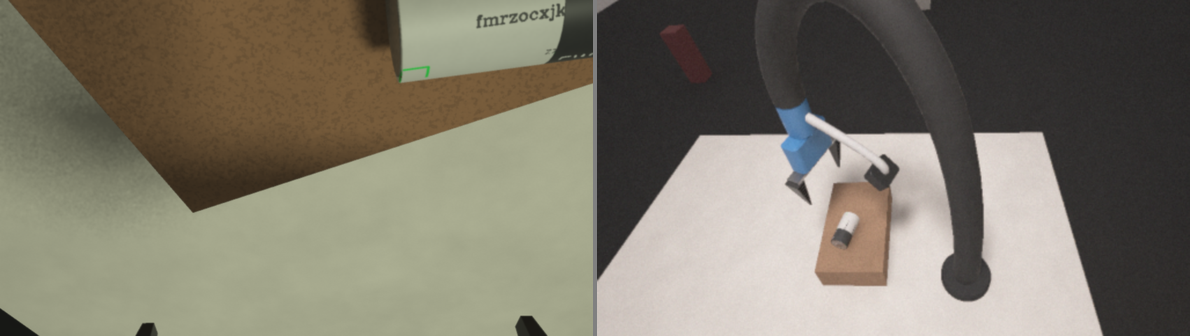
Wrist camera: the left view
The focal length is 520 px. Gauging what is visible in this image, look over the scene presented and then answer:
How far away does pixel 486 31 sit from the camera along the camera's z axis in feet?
0.39

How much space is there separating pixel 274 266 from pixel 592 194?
19.3 centimetres

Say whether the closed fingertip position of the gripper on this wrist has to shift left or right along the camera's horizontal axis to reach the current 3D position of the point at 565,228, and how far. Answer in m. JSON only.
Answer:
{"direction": "right", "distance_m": 0.151}

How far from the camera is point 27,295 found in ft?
1.18

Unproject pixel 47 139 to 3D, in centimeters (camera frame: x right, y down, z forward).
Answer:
(-12.8, -1.5, 26.5)

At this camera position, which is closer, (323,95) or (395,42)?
(395,42)

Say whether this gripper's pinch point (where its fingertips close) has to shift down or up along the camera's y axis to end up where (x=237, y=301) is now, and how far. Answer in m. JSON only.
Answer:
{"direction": "down", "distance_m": 0.054}

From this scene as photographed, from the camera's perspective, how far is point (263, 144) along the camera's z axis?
186 millimetres

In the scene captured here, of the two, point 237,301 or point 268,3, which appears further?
point 237,301

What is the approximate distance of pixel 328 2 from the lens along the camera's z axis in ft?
0.49

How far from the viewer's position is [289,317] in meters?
0.38

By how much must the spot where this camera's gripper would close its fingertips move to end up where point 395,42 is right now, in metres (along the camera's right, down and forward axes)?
(0.015, -0.072, 0.001)

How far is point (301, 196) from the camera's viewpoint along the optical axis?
0.29 m

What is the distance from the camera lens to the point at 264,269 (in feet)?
1.11

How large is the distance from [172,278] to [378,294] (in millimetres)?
141

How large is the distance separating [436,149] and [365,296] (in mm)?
137

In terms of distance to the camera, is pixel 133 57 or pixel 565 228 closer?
pixel 133 57

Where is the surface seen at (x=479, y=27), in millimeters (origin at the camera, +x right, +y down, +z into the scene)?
(42, -32, 119)

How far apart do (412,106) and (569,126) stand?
5.03 inches

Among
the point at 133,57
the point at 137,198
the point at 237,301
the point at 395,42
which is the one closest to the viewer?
the point at 395,42

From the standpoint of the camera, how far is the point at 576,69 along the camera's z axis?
164 mm

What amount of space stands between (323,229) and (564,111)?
14.5cm

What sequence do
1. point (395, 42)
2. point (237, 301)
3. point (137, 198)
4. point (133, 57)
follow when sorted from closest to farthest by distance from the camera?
point (395, 42) → point (133, 57) → point (137, 198) → point (237, 301)

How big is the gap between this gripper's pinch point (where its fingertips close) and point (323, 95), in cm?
7.5

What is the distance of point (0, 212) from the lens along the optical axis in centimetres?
30.2

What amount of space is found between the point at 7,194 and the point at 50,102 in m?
0.08

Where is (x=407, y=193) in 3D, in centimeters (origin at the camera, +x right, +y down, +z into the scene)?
(6.3, 1.4, 29.0)
